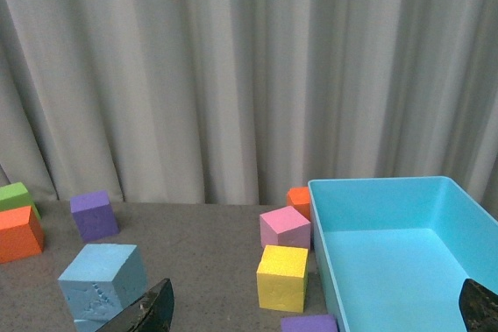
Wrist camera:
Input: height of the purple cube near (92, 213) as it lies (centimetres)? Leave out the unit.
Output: 6.5
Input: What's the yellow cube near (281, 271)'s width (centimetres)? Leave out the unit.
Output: 6.1
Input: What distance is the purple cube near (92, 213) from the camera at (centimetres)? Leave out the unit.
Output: 58.5
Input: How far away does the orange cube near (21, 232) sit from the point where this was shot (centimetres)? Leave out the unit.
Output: 54.7
